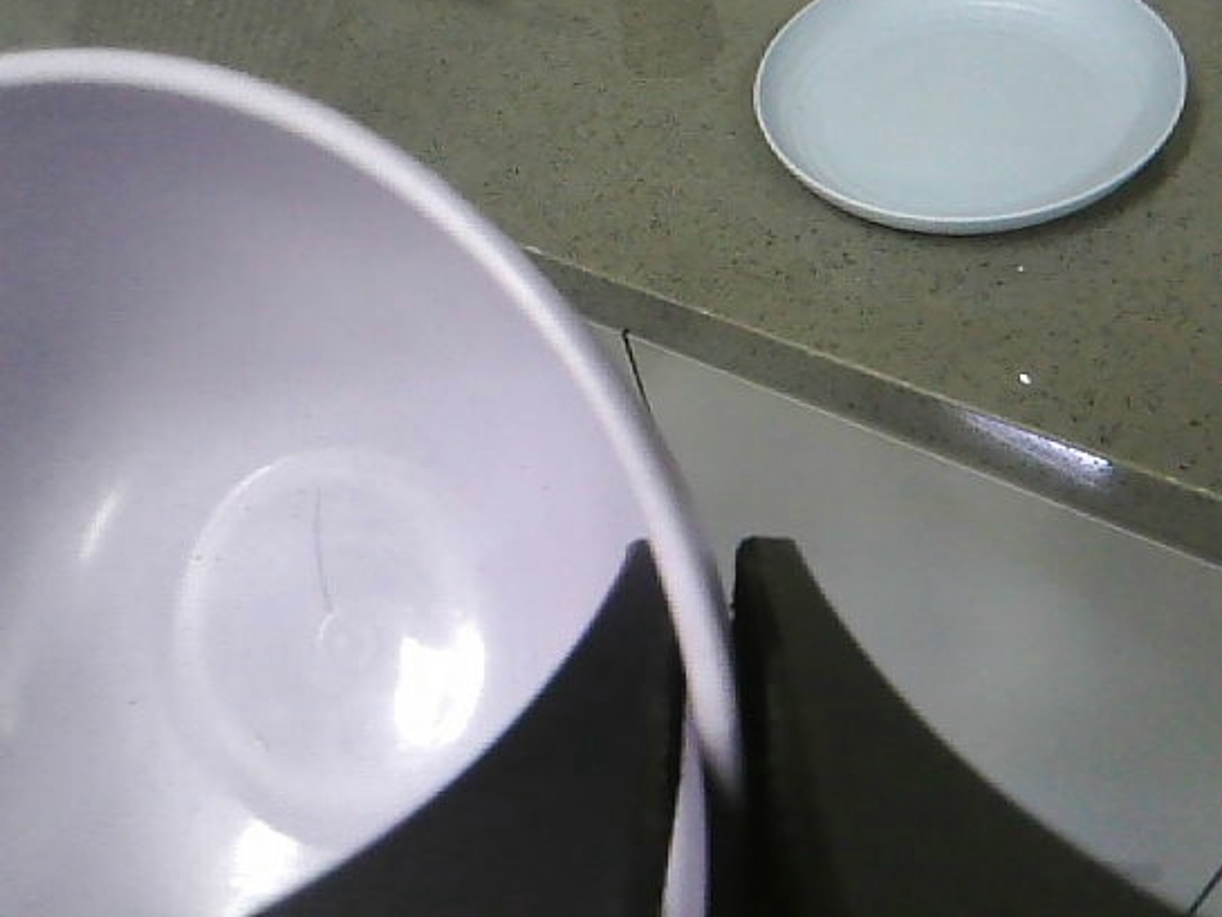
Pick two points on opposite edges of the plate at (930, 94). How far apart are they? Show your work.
Physical span ≈ 21.5 cm
Edge pixels: (754, 94), (1185, 94)
Span in pixels = 1185 - 754 = 431 px
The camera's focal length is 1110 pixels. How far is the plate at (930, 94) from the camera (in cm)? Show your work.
Distance = focal length × physical span / span in pixels = 1110 × 21.5 / 431 = 55.4 cm
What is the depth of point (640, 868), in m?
0.062
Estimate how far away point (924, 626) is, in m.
0.675
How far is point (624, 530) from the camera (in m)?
0.134
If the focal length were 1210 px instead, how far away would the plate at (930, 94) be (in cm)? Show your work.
Distance = focal length × physical span / span in pixels = 1210 × 21.5 / 431 = 60.4 cm
